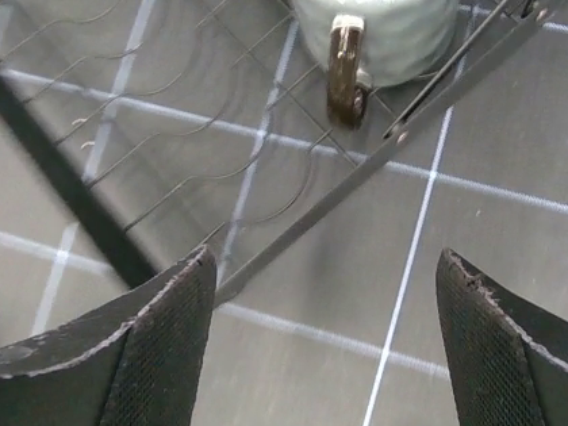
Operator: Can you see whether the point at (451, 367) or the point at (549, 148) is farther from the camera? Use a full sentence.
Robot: Depth comparison of the point at (451, 367) and the point at (549, 148): the farther is the point at (549, 148).
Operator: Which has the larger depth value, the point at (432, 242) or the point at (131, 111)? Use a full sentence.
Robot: Of the point at (432, 242) and the point at (131, 111), the more distant from the viewpoint is the point at (131, 111).
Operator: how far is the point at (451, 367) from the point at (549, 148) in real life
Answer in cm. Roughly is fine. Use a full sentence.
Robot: The 3D distance between the point at (549, 148) and the point at (451, 367) comes to 21 centimeters.
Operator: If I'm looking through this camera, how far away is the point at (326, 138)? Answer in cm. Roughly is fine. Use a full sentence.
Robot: The point at (326, 138) lies at roughly 32 centimeters from the camera.
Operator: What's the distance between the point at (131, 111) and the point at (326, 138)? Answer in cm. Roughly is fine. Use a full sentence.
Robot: In the real scene, the point at (131, 111) and the point at (326, 138) are separated by 13 centimeters, point to point.
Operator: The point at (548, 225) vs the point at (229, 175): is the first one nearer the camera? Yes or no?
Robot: yes
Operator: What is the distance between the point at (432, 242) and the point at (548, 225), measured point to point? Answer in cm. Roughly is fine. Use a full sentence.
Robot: Measured point to point, the point at (432, 242) and the point at (548, 225) are 7 centimeters apart.
